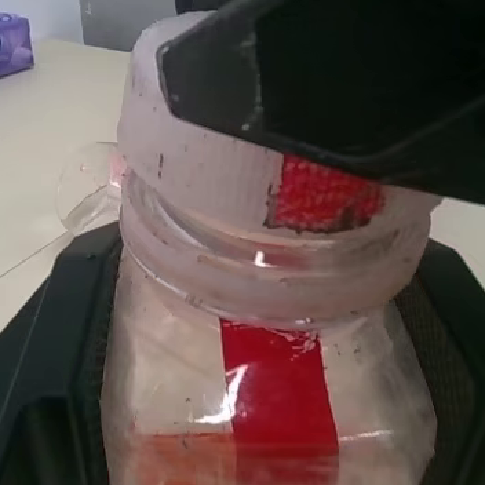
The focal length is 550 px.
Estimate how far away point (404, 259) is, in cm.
6.4
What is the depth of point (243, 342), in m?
0.064
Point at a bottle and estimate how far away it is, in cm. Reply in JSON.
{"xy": [266, 405], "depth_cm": 6.1}
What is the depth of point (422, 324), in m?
0.068
